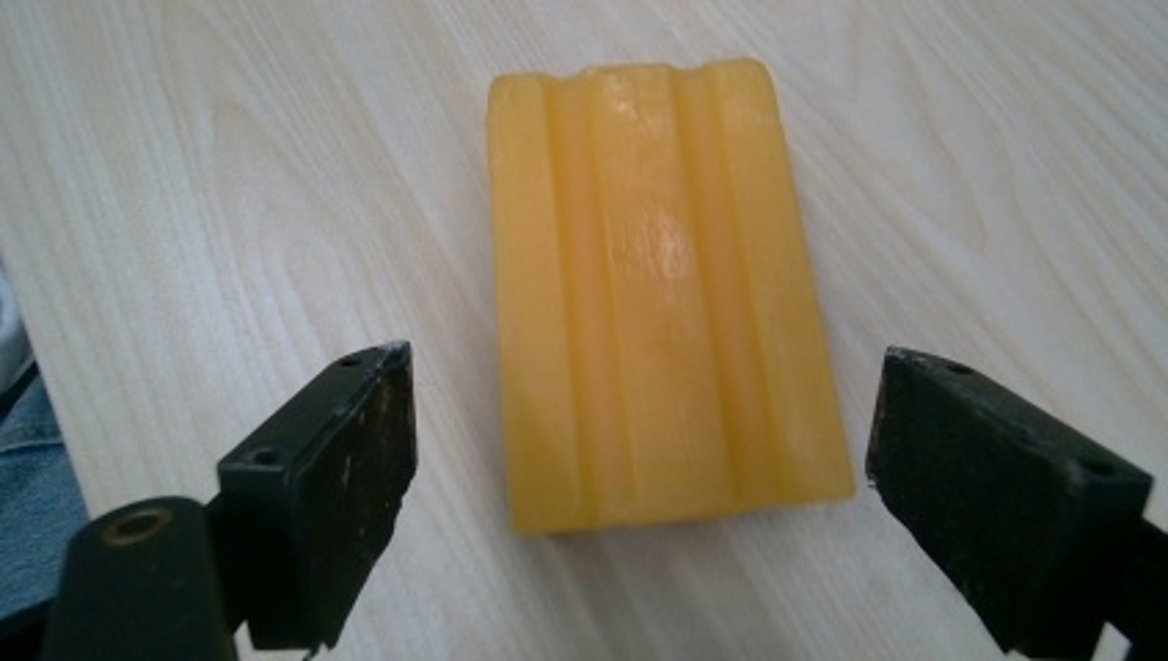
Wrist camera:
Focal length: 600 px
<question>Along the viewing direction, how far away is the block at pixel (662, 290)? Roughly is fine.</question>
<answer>About 0.13 meters from the camera.</answer>
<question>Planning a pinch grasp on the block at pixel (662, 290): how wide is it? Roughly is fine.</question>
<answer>roughly 0.07 meters</answer>
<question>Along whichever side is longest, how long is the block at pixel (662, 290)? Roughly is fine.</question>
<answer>It comes to about 0.11 meters.</answer>
